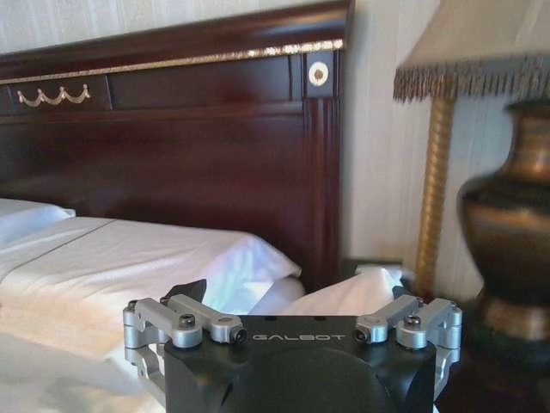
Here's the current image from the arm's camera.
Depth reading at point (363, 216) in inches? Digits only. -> 40.5
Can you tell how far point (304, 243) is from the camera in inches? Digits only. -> 37.6
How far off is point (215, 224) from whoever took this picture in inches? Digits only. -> 40.7
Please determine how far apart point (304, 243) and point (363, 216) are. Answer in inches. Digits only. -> 8.4
